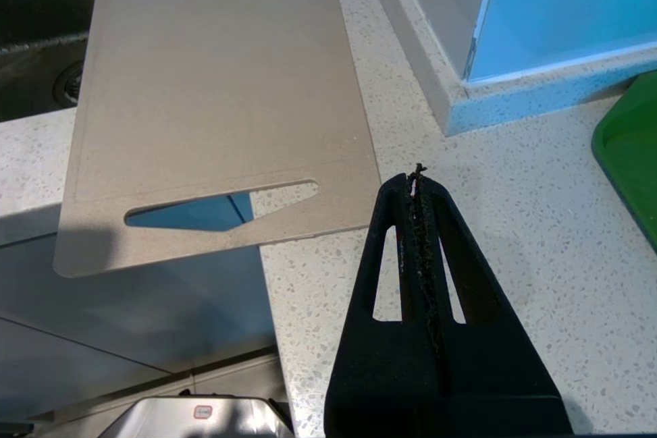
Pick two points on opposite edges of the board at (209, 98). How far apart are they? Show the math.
Physical span ~ 26.0 cm
Edges: (75, 122), (356, 73)
Span in the image = sqrt((356 - 75)**2 + (122 - 73)**2) = 285 px
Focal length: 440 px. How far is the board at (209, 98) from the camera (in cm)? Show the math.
Distance = focal length * physical span / span in the image = 440 * 26.0 / 285 = 40.1 cm
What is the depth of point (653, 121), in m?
0.390
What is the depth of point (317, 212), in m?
0.357
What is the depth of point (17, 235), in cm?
38.1
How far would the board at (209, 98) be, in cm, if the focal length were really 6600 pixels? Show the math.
Distance = focal length * physical span / span in the image = 6600 * 26.0 / 285 = 602.1 cm
